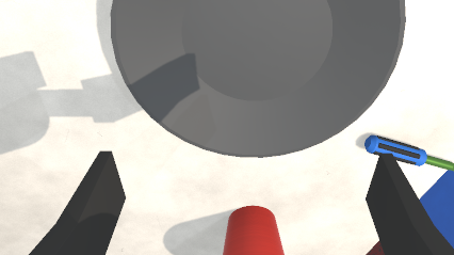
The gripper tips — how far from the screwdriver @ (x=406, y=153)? 0.198 m.
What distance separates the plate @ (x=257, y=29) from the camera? 0.220 m.
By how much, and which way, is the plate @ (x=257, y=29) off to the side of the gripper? Right: 0.006 m.
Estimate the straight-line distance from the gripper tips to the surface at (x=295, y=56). 0.129 m.
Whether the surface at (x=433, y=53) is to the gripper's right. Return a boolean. True
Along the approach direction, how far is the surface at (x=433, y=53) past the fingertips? 0.131 m.
